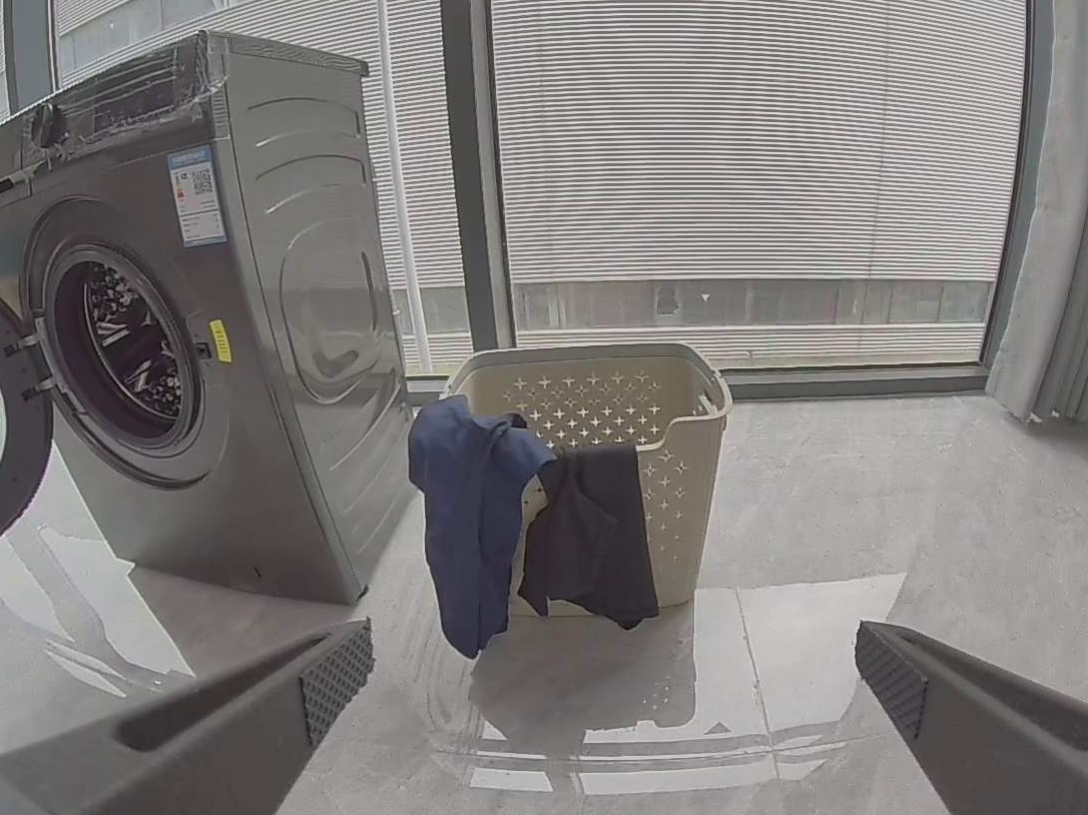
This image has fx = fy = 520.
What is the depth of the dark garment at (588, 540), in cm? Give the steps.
Real span: about 15.2 cm
Edges: (525, 549), (645, 532)
Span in pixels = sqrt((645 - 525)^2 + (549 - 532)^2) = 121 px
Distance = focal length * real span / span in pixels = 520 * 15.2 / 121 = 65.3 cm
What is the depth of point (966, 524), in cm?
86.5
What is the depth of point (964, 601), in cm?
70.3
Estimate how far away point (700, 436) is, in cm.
62.2
